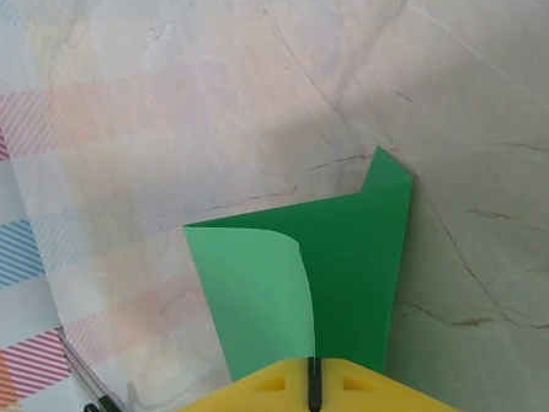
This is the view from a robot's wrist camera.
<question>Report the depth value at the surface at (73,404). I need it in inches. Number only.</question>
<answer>30.9</answer>
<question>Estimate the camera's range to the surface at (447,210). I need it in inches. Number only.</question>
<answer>4.7</answer>
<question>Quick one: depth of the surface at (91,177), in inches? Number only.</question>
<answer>14.4</answer>
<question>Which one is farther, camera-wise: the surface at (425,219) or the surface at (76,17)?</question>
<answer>surface at (76,17)</answer>
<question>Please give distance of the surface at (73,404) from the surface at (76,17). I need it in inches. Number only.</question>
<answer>26.8</answer>
